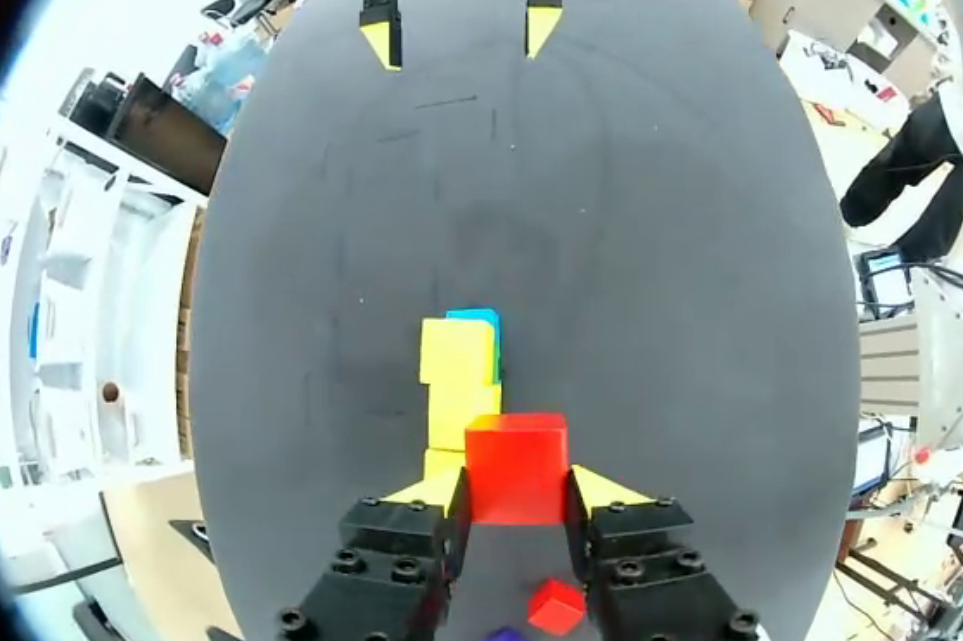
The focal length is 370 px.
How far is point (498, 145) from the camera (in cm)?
27.0
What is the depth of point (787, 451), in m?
0.228
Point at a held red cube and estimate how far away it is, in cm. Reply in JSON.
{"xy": [516, 467], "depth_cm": 10.0}
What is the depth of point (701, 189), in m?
0.255
